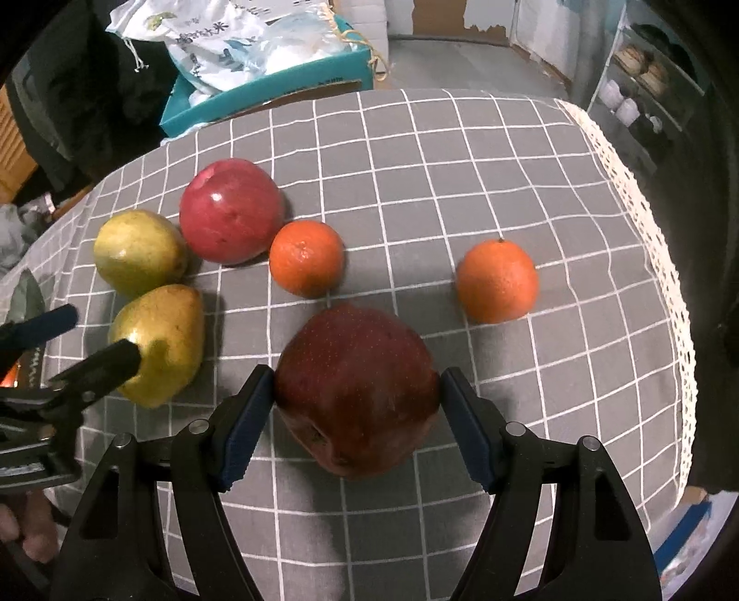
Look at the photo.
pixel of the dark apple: [358, 384]
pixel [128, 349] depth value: 96 mm
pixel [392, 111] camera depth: 202 mm
